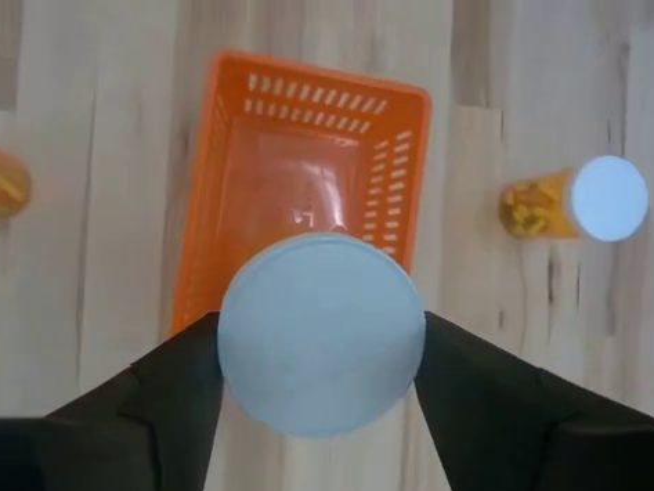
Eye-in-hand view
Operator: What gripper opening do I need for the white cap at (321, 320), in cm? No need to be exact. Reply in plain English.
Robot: That'd be about 4 centimetres.
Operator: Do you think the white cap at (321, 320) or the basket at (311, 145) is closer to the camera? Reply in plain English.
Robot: The white cap, it seems.
